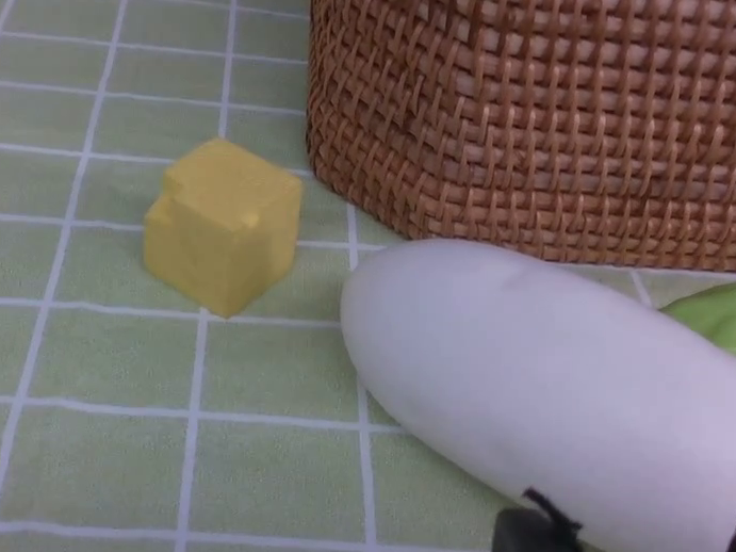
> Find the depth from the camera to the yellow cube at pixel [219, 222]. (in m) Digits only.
0.265
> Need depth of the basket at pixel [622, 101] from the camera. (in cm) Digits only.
27.5
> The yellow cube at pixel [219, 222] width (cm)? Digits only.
4.7
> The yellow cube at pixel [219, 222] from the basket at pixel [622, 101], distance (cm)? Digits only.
12.0
